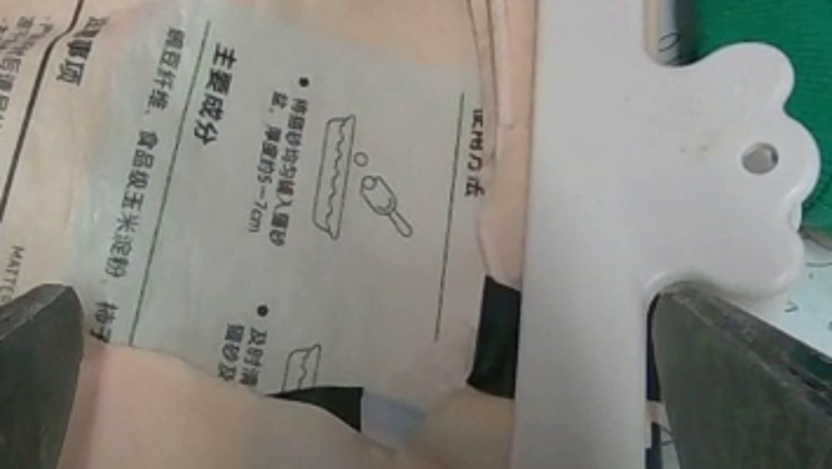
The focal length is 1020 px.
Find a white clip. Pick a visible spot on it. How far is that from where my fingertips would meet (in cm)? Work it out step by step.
Where the fingertips would meet: pixel (365, 312), depth ≈ 14.9 cm
White clip: pixel (673, 158), depth ≈ 16.7 cm
Ahead = object depth - fingertip depth = 16.7 - 14.9 = 1.8 cm
Right of the fingertips ≈ 5.1 cm
Down from the fingertips ≈ -2.3 cm
Total distance = √(ahead² + right² + down²) = √(1.8² + 5.1² + (-2.3)²) = 5.9 cm
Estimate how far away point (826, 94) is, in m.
0.18
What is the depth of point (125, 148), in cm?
17.0
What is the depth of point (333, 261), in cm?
17.4
